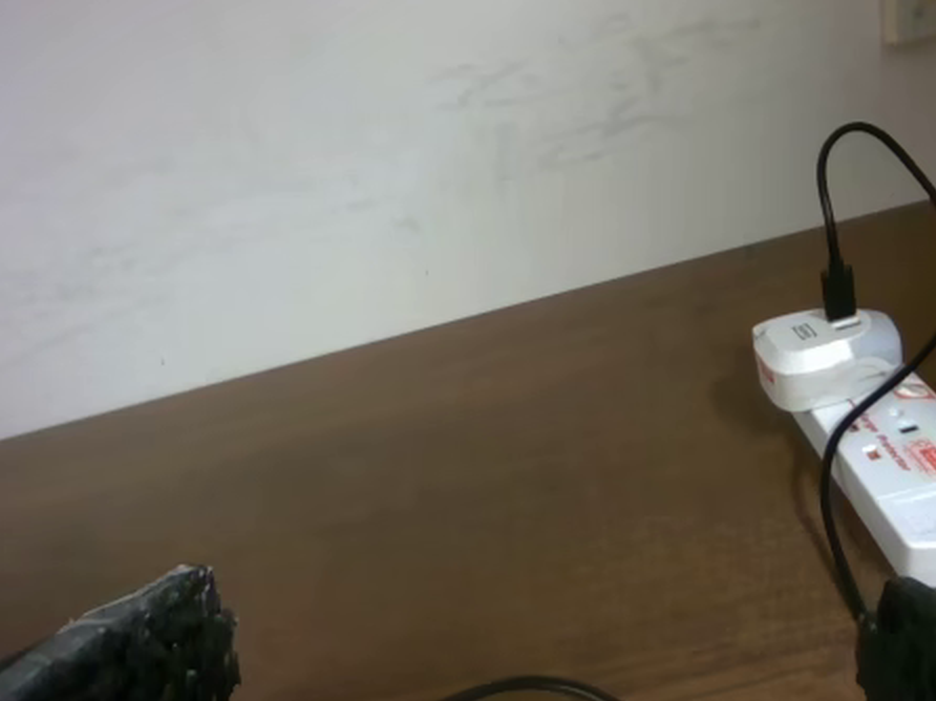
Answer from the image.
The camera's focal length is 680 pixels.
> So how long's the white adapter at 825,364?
approximately 0.072 meters
